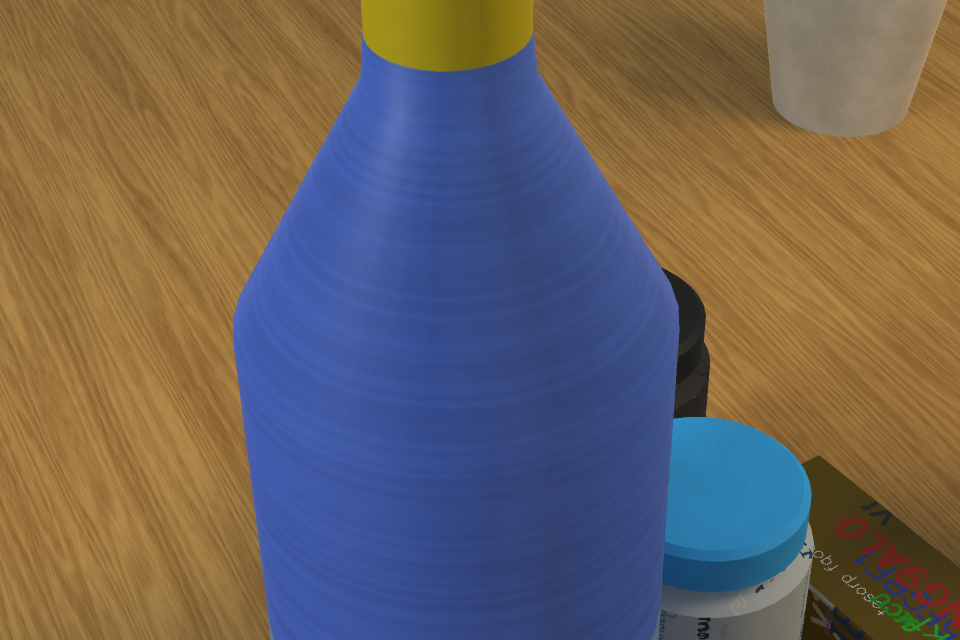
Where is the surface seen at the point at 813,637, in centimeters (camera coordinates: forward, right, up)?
(56.3, 10.7, -10.1)

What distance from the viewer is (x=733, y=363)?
0.70m

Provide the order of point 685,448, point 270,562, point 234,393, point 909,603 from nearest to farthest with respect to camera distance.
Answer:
point 270,562 → point 685,448 → point 909,603 → point 234,393

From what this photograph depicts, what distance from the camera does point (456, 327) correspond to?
1.014 ft

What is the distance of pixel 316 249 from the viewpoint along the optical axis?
0.32 metres

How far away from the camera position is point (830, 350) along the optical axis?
708 mm

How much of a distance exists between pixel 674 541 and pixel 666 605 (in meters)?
0.02

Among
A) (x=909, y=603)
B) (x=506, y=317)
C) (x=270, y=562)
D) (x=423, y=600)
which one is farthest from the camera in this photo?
(x=909, y=603)

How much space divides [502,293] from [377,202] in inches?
1.07

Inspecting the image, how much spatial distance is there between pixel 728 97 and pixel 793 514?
1.461ft

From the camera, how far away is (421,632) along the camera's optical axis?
341 millimetres

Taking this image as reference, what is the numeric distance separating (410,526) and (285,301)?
0.05 meters

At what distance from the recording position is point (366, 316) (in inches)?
12.29

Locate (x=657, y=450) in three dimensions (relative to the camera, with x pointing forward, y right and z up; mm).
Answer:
(344, 35, -25)

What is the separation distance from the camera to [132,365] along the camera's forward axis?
0.71 metres

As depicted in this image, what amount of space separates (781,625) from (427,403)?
188mm

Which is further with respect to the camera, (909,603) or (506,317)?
(909,603)

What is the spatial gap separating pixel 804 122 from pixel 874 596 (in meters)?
0.34

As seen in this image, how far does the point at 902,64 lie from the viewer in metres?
0.81

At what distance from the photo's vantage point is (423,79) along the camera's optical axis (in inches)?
11.79

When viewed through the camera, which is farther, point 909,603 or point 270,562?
point 909,603

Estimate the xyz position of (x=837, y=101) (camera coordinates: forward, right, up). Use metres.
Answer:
(0.822, 0.167, 0.102)

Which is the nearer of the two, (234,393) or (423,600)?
(423,600)
